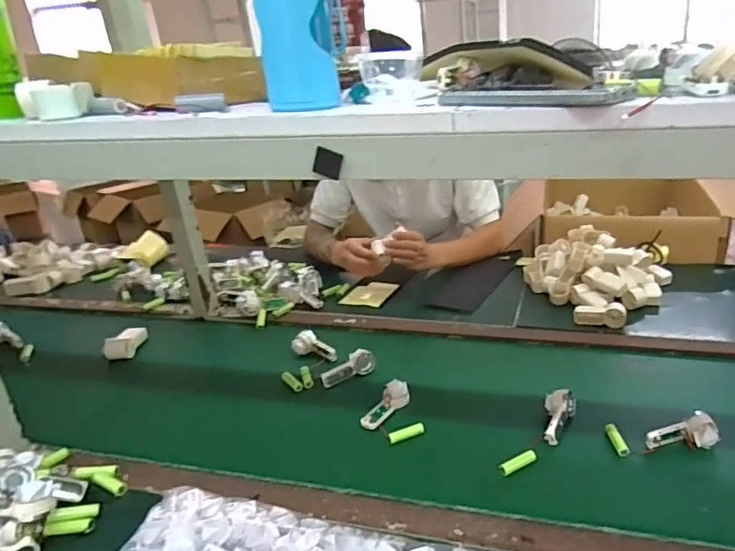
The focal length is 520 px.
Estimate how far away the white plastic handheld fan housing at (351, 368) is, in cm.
88.7
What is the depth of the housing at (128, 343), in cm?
101.8
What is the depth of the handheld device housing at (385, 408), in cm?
78.3
